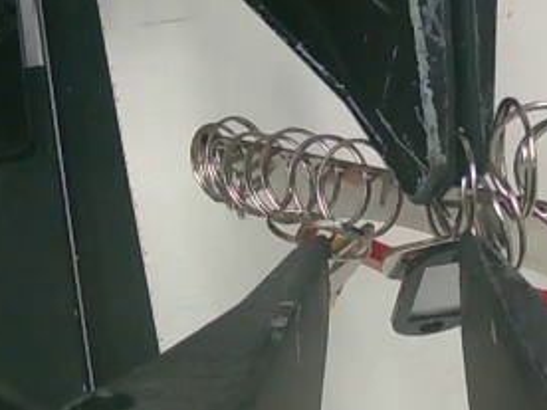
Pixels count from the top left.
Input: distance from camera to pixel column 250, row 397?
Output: 7.9 centimetres
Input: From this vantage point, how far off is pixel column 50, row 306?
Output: 42.6 centimetres
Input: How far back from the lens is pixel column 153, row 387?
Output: 8.3 centimetres
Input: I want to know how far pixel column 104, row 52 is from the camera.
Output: 51.0 centimetres
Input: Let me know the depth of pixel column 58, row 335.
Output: 41.9 centimetres
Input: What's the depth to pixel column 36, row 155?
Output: 46.8 centimetres
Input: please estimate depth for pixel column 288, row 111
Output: 48.4 centimetres
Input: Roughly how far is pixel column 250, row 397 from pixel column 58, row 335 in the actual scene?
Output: 35.9 centimetres
